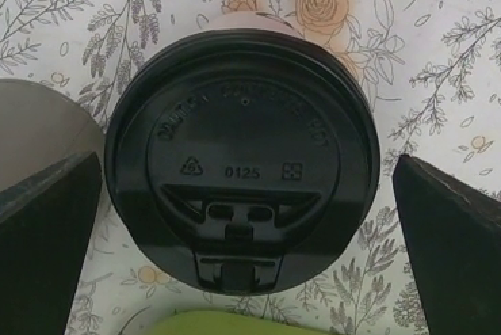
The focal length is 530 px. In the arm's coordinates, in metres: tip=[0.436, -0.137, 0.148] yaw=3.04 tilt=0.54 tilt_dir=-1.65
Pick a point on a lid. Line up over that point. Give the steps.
Lid: at (243, 151)
Going straight down, the gripper lands at: (248, 149)
Gap right in the image ~ -0.002 m
Gap up in the image ~ -0.001 m
Image right, in the arm's axes = (cos(yaw), sin(yaw)) = (cos(3.04), sin(3.04)) = (-0.995, 0.101)
Image up, in the arm's axes = (-sin(yaw), cos(yaw)) = (-0.101, -0.995)
Move = gap right * image right + gap up * image up = -0.002 * (-0.995, 0.101) + (-0.001) * (-0.101, -0.995) = (0.002, 0.001) m
New position = tip + move = (0.436, -0.137) + (0.002, 0.001) = (0.438, -0.136) m
Length of the move = sqrt(0.002**2 + 0.001**2) = 0.002 m
Already lined up (within 0.02 m)? 0.002 < 0.02, so yes
